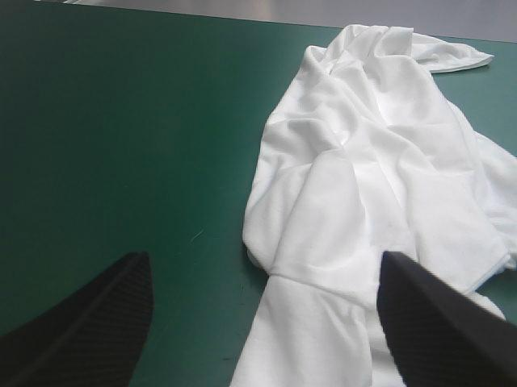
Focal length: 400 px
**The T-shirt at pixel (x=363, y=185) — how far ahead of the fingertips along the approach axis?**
~18.4 centimeters.

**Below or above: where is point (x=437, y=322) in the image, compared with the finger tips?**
Below.

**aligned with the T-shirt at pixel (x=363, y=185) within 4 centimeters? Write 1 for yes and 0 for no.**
0

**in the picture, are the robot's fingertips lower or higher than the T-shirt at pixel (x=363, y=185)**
Lower.

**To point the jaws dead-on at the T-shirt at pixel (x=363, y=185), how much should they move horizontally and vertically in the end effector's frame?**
Right 8.1 centimeters and down 4.5 centimeters.

